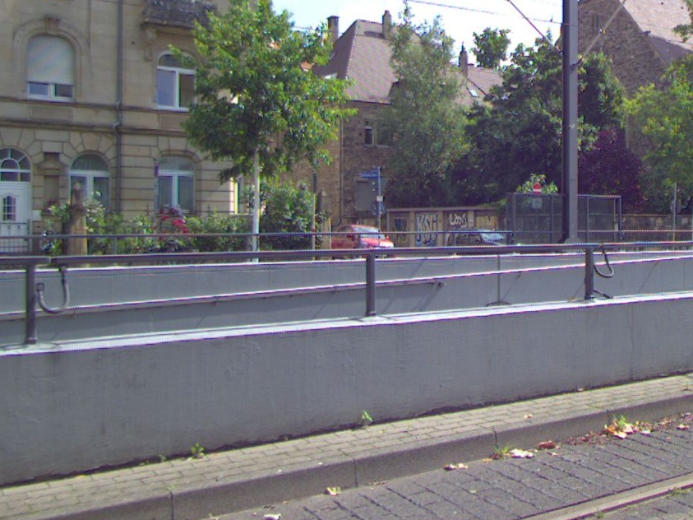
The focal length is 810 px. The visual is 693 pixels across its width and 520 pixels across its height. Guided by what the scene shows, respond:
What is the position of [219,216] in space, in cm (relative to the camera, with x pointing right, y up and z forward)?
(-390, 135, 2668)

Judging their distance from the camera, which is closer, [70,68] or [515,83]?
[70,68]

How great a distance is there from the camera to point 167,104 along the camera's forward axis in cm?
3157

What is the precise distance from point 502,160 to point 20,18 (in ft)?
81.7

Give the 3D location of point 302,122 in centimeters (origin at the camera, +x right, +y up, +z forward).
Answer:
(-114, 363, 2240)

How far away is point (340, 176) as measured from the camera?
54825mm

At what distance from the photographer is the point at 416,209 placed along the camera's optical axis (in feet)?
154

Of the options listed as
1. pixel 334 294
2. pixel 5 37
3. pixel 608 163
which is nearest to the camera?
pixel 334 294

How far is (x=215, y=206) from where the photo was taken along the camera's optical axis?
32671mm

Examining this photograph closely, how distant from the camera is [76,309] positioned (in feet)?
40.2

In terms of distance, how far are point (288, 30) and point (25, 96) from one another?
36.4 ft

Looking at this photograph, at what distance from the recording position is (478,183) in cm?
5393

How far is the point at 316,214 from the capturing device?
92.6 ft

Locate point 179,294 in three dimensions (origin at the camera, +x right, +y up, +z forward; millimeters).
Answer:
(-2433, -486, 12794)

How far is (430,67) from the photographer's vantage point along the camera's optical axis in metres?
51.3

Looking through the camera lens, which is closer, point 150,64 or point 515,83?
point 150,64

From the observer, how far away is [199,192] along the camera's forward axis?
32378mm

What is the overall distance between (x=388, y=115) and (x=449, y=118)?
12.8ft

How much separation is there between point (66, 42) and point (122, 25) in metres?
1.95

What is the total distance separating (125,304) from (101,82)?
20164 mm

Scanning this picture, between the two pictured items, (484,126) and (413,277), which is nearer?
(413,277)

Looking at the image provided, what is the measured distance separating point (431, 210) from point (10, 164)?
22.6 metres

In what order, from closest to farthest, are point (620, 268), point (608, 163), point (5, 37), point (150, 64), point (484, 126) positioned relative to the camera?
point (620, 268) < point (5, 37) < point (150, 64) < point (608, 163) < point (484, 126)
